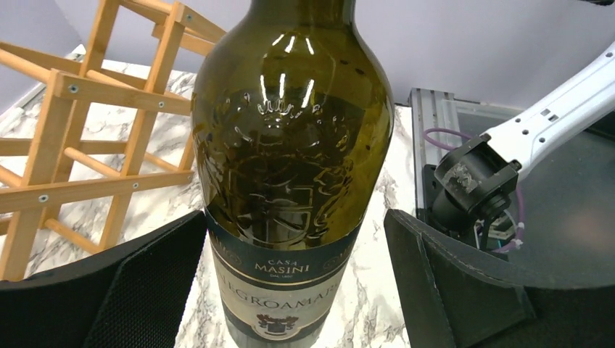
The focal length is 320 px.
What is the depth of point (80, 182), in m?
0.315
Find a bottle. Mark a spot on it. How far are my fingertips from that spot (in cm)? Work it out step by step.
Where the fingertips would meet: pixel (295, 217), depth ≈ 14.9 cm
Bottle: pixel (293, 104), depth ≈ 8.4 cm
Ahead = object depth − fingertip depth = 8.4 − 14.9 = -6.5 cm
Right of the fingertips ≈ 0.3 cm
Down from the fingertips ≈ -3.8 cm
Straight-line distance = √(ahead² + right² + down²) = √((-6.5)² + 0.3² + (-3.8)²) = 7.5 cm
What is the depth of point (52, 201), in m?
0.291
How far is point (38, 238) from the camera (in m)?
0.418
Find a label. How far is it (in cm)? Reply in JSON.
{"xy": [278, 284], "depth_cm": 12.9}
